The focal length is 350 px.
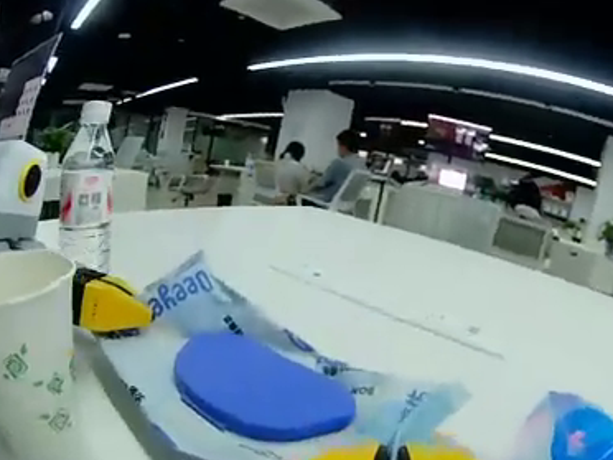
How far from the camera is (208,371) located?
177mm

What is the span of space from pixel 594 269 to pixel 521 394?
2.797 metres

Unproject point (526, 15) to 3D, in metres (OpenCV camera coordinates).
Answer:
(1.833, -2.144, 2.345)

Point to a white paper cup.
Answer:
(9, 350)

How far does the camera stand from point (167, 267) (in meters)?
0.398

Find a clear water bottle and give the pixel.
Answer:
[86, 210]

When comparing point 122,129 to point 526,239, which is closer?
point 526,239

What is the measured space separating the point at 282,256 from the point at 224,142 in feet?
16.480

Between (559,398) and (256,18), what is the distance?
4100 millimetres

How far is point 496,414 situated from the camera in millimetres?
184

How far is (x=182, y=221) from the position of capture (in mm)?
679

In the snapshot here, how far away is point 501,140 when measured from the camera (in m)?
4.530

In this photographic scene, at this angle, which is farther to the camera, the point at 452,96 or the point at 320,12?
the point at 452,96

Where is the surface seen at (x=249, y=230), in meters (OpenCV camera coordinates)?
(-0.111, -0.002, 0.679)

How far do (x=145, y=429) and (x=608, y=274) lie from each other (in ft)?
10.180

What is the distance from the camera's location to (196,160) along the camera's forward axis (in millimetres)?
5123

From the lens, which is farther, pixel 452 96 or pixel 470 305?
pixel 452 96

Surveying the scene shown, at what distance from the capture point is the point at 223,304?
231mm

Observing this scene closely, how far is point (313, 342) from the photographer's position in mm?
268
